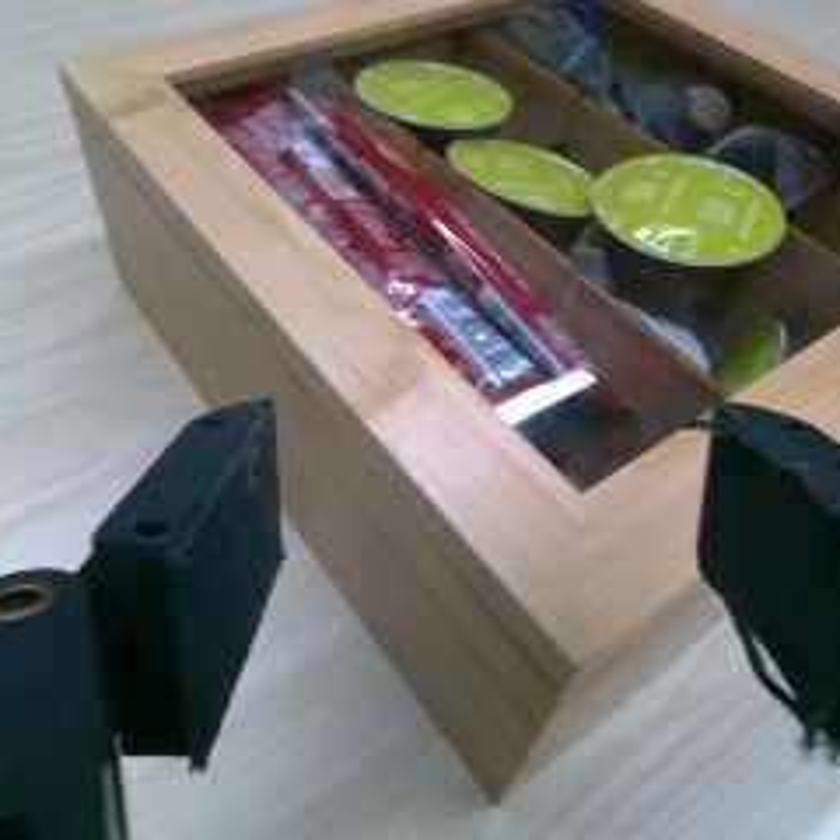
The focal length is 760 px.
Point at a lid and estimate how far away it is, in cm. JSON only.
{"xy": [684, 208], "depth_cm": 21.2}
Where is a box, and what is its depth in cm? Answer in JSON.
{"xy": [505, 551], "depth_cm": 13.2}
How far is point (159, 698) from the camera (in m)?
0.07
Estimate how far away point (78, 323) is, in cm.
27.8
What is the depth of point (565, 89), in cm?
26.8
